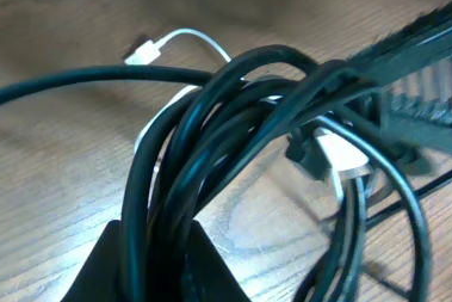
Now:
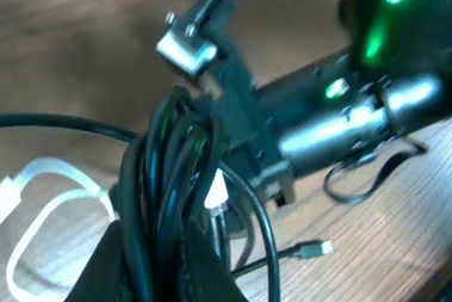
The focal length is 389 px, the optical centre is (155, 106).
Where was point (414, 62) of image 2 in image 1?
moved
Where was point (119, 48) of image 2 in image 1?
out of view
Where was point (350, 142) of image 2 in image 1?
moved
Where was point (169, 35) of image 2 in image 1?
moved
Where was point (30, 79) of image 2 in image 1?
[80, 19]
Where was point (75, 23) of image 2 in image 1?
out of view
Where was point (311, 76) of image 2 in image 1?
moved
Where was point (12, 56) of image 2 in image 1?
out of view
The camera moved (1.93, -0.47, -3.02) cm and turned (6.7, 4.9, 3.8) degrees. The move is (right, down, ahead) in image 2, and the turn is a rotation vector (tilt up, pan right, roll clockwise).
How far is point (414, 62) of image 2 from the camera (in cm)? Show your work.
Match in image 1: it moved, so can't triangulate
Depth ≈ 16.0 cm
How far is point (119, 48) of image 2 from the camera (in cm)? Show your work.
Match in image 1: out of view, so can't triangulate
Depth ≈ 35.4 cm
